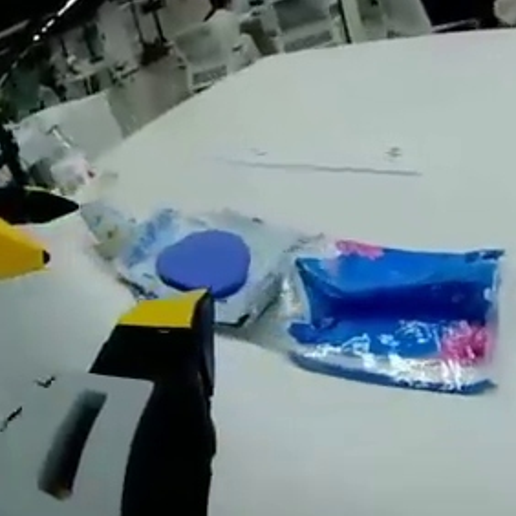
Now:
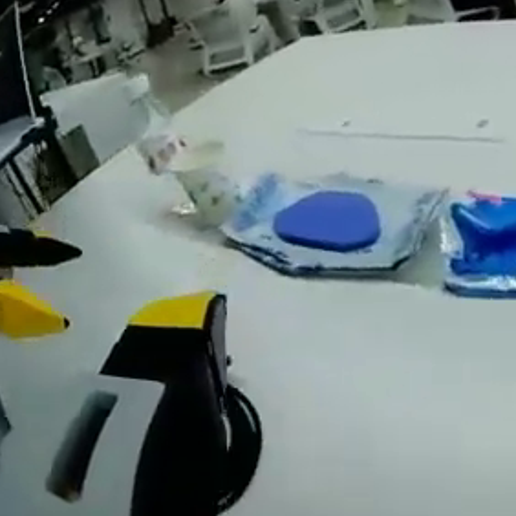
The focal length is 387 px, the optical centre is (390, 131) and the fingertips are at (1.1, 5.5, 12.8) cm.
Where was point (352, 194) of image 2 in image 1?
[230, 235]
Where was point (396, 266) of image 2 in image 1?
[241, 323]
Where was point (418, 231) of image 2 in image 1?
[268, 286]
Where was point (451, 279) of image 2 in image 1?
[293, 346]
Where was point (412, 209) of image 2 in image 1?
[281, 256]
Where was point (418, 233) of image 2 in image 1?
[268, 288]
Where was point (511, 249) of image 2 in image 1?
[371, 317]
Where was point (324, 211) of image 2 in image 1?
[200, 252]
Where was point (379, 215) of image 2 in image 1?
[250, 259]
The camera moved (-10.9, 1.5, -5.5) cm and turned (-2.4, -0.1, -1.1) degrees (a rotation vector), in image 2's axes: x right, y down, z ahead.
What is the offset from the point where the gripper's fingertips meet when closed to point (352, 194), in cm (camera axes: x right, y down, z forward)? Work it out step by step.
Same point in image 1: (230, 235)
Lens distortion: too large to triangulate
Depth by eye ≈ 38.4 cm
Right of the camera ≈ -3.8 cm
Down from the camera ≈ 6.4 cm
Offset = (right, down, depth) - fingertips = (-3.8, 6.4, 38.4) - (1.1, 5.5, 12.8) = (-4.9, 0.9, 25.6) cm
Would the fingertips close on that exact spot? no
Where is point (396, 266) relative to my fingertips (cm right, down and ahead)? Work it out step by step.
Same point in image 1: (241, 323)
Lens distortion: too large to triangulate
Depth by eye ≈ 28.6 cm
Right of the camera ≈ 0.5 cm
Down from the camera ≈ 10.4 cm
Offset = (right, down, depth) - fingertips = (0.5, 10.4, 28.6) - (1.1, 5.5, 12.8) = (-0.6, 4.9, 15.8) cm
Would the fingertips close on that exact spot? no
